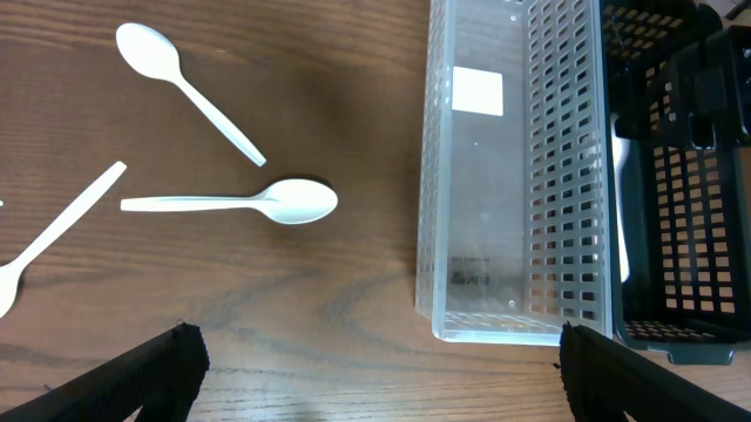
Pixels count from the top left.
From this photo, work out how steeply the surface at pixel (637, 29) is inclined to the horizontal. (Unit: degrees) 85
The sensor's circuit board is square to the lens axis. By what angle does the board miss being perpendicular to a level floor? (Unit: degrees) 76
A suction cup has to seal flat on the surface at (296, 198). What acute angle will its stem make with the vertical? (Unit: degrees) 7
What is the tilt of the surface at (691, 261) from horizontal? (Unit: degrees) 86
